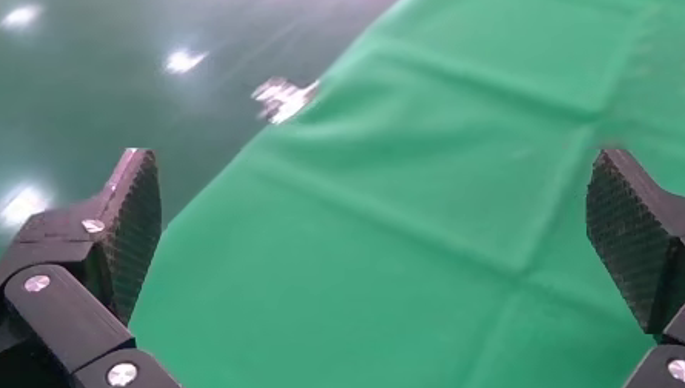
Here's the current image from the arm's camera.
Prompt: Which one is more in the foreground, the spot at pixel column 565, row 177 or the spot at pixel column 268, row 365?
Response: the spot at pixel column 268, row 365

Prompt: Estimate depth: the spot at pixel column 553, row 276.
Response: 24.6 inches

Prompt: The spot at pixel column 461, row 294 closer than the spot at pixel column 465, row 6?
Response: yes

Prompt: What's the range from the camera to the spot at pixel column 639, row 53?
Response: 33.3 inches

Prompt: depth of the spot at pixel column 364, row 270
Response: 24.3 inches

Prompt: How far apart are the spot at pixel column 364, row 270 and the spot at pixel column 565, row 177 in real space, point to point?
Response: 9.6 inches

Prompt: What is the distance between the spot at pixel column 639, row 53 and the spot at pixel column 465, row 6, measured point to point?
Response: 9.1 inches

